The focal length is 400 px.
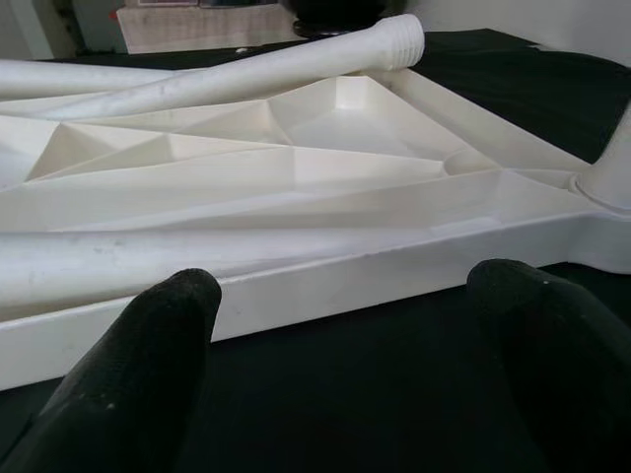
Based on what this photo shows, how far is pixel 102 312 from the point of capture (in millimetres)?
135

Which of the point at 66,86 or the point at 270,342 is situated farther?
the point at 66,86

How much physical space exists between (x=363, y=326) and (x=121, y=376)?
0.13 meters

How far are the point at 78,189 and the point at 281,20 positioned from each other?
1.02 m

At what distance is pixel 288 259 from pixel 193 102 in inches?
9.25

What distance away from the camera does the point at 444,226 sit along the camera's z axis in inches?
8.48

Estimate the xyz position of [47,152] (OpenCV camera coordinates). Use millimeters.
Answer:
(-184, -58, 270)

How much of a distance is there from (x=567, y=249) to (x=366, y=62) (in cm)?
26.2

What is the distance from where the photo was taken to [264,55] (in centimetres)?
35.3

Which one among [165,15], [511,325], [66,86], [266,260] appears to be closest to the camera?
[511,325]

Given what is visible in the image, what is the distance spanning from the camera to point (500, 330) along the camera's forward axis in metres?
0.09

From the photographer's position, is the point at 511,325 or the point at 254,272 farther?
the point at 254,272

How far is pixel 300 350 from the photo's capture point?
17.5 cm

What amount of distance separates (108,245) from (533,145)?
25.5cm

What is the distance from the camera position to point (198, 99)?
0.33 m

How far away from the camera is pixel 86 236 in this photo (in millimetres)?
160

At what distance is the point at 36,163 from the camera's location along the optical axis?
252 millimetres

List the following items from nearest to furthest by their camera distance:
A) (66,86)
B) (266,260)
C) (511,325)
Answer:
(511,325), (266,260), (66,86)

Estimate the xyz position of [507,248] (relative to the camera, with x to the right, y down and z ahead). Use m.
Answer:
(0.084, 0.005, 0.181)

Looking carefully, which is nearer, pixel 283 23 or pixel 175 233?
pixel 175 233

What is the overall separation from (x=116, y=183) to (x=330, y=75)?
23.3 cm

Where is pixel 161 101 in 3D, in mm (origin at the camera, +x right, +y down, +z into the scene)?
(-129, -110, 325)

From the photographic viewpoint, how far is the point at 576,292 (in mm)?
74
